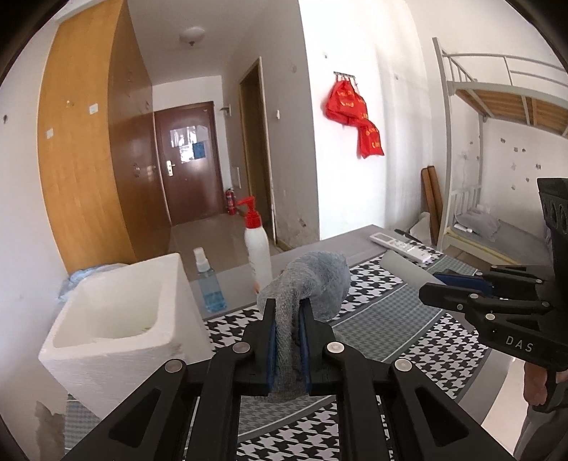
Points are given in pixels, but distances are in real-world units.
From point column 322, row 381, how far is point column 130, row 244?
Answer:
About 56.5 inches, straight-line.
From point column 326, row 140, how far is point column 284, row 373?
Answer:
About 58.7 inches, straight-line.
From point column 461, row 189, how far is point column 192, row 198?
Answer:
About 145.7 inches, straight-line.
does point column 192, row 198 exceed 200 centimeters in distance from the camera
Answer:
Yes.
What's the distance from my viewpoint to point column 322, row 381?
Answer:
Estimated at 2.4 inches.
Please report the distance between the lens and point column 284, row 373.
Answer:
I'd say 3.5 inches.
